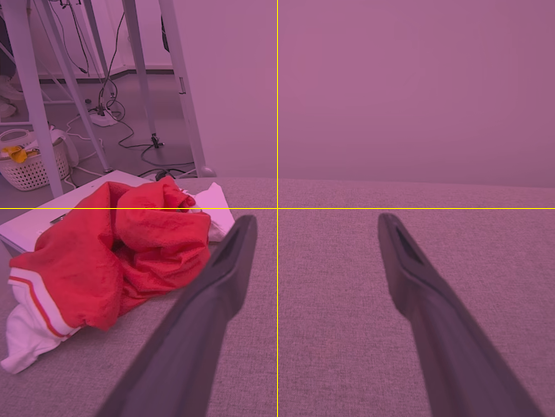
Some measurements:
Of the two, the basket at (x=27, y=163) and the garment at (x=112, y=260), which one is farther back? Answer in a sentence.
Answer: The basket is the farther one.
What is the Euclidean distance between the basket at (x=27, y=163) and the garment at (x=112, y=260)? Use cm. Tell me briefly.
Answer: Somewhere around 109.1cm.
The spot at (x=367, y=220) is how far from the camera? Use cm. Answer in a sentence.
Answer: The camera is 33.9cm from the spot at (x=367, y=220).
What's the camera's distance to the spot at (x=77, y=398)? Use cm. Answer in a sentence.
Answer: It's about 21.3cm away.
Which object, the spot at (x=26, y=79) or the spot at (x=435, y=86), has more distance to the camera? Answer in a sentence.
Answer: The spot at (x=26, y=79) is more distant.
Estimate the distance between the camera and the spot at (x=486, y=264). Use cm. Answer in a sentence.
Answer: The spot at (x=486, y=264) sits about 27.1cm away.
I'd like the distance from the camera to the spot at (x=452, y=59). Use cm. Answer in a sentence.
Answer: The camera is 47.8cm from the spot at (x=452, y=59).
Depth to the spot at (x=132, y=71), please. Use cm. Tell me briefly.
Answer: Close to 250.3cm.
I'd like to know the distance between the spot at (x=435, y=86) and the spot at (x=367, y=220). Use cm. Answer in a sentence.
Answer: My estimate is 33.4cm.
